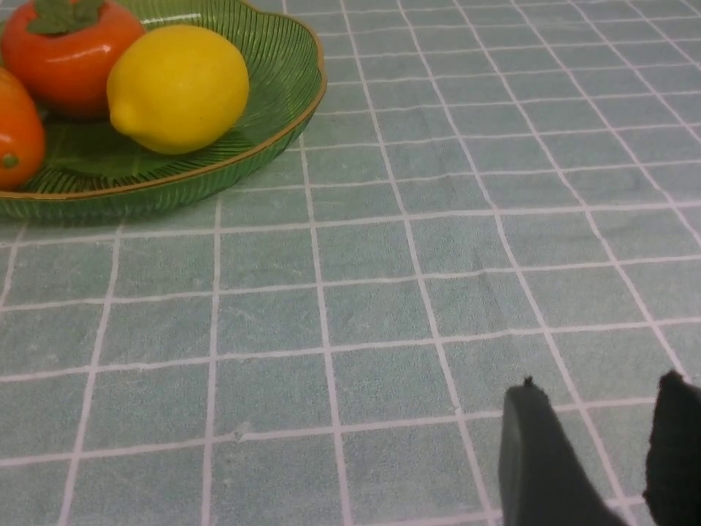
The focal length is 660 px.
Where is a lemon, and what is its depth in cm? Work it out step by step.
Position in the image: (177, 79)
Edge pixels: (144, 147), (212, 31)
Apparent span = sqrt((212 - 144)**2 + (147 - 31)**2) = 134 px
Real span ~ 7.5 cm
Distance from the camera = focal length * real span / apparent span = 660 * 7.5 / 134 = 36.9 cm
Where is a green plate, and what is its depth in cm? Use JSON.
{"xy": [86, 169], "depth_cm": 38.2}
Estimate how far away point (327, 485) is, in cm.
23.6
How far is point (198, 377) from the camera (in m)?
0.271
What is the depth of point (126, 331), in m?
0.290
